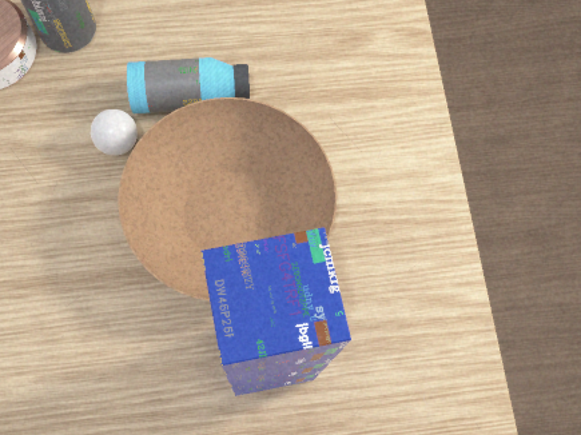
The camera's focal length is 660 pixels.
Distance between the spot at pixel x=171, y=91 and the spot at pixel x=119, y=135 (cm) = 6
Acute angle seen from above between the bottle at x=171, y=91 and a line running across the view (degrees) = 5
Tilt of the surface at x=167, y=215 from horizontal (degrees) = 36
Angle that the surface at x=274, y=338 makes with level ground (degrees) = 0
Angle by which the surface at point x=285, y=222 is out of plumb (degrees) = 55
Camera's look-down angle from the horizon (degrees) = 71
